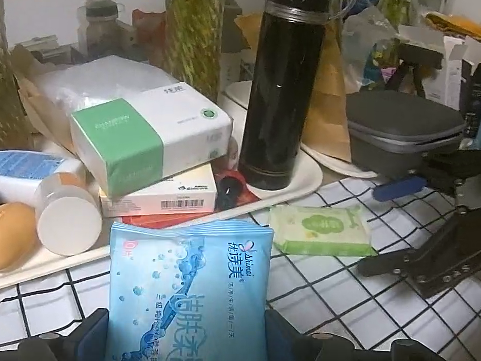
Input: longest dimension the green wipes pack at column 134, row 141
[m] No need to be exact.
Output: Around 0.14 meters.
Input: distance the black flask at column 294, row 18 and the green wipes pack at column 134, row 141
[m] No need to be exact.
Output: Around 0.19 meters.
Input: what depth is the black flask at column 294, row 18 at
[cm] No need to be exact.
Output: Around 30 centimeters.
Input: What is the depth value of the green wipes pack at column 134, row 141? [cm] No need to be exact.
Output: Around 32 centimeters.
